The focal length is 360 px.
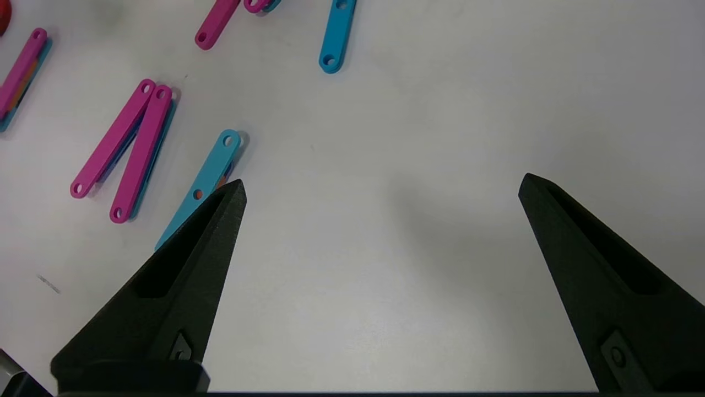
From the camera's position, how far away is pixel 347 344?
24.5 centimetres

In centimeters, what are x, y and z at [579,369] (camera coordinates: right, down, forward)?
(13.1, 9.6, 20.7)

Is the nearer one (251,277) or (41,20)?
(251,277)

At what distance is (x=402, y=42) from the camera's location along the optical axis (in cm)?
27.9

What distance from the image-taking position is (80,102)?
0.36 m

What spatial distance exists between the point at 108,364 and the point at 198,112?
296 millimetres

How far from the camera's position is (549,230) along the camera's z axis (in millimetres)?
105

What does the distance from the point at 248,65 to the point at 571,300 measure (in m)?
0.30

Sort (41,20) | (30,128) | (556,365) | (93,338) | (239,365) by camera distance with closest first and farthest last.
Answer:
1. (93,338)
2. (556,365)
3. (239,365)
4. (30,128)
5. (41,20)

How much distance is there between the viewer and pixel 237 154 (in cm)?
30.0

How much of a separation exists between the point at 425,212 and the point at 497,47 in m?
0.13

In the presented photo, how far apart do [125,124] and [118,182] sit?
0.176 feet

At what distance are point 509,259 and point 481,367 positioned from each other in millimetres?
69

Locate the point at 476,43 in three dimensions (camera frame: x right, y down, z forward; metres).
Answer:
(0.089, -0.117, 0.263)

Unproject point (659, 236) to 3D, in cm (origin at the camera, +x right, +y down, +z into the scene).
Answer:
(18.0, 1.9, 21.0)

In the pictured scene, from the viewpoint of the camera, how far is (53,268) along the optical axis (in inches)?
13.11

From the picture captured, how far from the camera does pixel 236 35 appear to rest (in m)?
0.33

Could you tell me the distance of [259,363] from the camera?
259 millimetres

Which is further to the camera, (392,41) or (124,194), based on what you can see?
(124,194)

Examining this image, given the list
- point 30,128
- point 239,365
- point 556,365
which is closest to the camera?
point 556,365

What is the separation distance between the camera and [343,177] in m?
0.27

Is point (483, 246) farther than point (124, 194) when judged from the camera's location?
No

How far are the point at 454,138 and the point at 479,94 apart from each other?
1.46 inches
